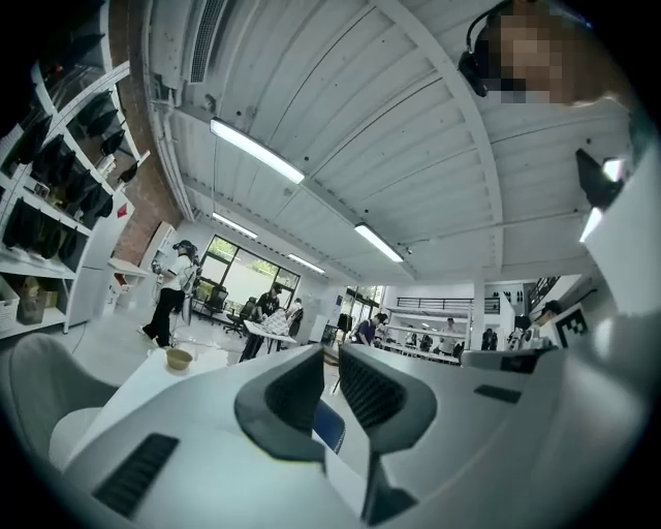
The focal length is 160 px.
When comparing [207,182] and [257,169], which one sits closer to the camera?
[257,169]

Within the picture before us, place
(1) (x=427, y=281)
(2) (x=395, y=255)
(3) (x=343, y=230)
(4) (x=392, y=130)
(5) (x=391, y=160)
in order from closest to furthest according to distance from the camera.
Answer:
1. (4) (x=392, y=130)
2. (5) (x=391, y=160)
3. (2) (x=395, y=255)
4. (3) (x=343, y=230)
5. (1) (x=427, y=281)

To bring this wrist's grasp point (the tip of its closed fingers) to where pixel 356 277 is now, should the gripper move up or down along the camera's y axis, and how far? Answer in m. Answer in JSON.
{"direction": "down", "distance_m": 0.307}

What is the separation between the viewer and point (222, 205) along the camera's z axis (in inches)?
121.38

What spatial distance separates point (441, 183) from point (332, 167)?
138.2cm

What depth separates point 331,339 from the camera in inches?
222.12

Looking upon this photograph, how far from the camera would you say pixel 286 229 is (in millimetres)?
3830

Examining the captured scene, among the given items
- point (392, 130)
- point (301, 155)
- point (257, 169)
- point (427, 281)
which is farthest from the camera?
point (427, 281)

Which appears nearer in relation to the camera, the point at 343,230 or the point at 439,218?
the point at 439,218

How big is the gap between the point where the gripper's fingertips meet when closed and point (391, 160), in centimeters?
200.1

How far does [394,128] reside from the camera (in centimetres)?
116.8

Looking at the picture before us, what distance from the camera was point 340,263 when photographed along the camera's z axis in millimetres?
4860

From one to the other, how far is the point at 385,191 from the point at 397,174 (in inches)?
12.72

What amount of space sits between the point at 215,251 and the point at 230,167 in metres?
3.080

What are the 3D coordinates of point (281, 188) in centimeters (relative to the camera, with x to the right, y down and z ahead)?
(-83.8, -134.7, 246.6)

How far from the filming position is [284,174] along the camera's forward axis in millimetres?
1631

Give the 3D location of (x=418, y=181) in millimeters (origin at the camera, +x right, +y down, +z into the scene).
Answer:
(1078, -1039, 1614)

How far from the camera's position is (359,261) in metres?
4.265

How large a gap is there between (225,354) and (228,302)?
2327 millimetres

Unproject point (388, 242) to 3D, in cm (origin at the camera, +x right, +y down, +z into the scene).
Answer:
(118.0, -48.9, 300.7)

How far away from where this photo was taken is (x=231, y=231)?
4.534 meters

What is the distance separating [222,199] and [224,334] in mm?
3388

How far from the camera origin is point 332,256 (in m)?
4.607

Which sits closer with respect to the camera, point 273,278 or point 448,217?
point 448,217

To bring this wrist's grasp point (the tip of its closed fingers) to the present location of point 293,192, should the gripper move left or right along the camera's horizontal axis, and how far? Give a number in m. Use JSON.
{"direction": "left", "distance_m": 0.631}

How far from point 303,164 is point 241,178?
139.3 cm

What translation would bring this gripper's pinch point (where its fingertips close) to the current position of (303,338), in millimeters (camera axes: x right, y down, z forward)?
(-987, 2561, 5234)
